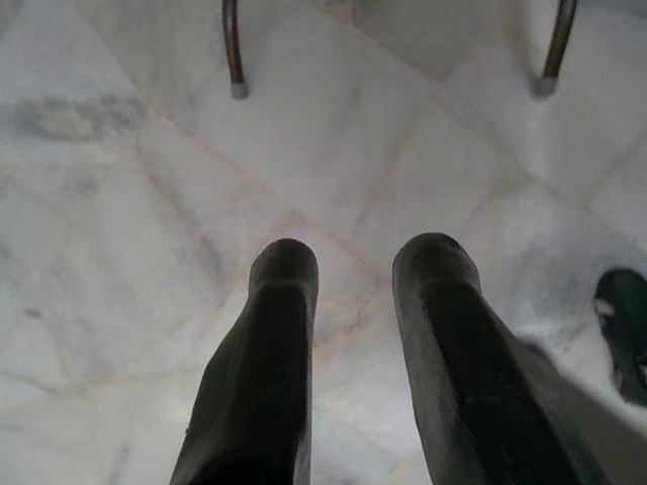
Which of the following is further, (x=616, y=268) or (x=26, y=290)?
(x=26, y=290)

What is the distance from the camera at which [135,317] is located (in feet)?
2.27

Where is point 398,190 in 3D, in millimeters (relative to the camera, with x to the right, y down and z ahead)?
(108, -78, 614)

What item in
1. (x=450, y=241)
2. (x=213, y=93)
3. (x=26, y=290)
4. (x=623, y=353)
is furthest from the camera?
(x=26, y=290)

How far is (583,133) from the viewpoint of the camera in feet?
1.88

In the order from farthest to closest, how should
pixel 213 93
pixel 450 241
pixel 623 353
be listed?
1. pixel 213 93
2. pixel 623 353
3. pixel 450 241

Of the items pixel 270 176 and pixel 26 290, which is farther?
pixel 26 290

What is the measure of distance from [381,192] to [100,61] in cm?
51.8

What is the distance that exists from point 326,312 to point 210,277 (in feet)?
0.63

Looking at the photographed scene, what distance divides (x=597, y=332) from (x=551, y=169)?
237 mm

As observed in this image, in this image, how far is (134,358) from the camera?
698 millimetres

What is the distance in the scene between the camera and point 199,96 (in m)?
0.66

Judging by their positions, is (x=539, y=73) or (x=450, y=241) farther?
(x=539, y=73)

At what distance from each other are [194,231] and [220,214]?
0.173 ft

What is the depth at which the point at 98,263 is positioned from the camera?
27.59 inches

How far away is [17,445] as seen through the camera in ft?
2.47

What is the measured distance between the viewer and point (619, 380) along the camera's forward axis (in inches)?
22.22

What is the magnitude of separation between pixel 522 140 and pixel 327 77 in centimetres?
29.8

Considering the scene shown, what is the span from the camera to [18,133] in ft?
2.37

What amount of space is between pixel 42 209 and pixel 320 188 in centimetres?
48.9

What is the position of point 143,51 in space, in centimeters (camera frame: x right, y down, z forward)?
(-29.8, -31.5, 67.6)

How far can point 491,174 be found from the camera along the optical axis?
59.3cm

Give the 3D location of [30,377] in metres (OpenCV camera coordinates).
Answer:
(-0.523, 0.238, 0.738)
